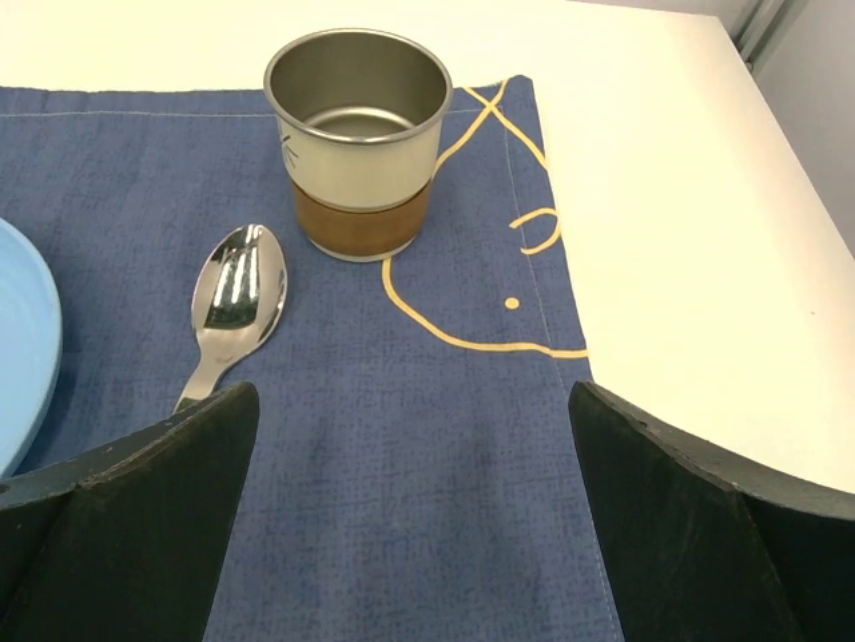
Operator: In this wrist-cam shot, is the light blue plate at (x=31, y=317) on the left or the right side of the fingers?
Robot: left
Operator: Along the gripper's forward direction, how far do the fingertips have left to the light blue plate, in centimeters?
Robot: 6.9 cm
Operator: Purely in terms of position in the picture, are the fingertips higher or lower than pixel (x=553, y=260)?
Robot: lower
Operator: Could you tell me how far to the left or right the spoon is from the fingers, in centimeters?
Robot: 7.7 cm left
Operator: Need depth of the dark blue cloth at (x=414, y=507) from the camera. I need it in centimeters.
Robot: 20.3 cm
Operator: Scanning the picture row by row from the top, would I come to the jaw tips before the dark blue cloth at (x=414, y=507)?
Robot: yes
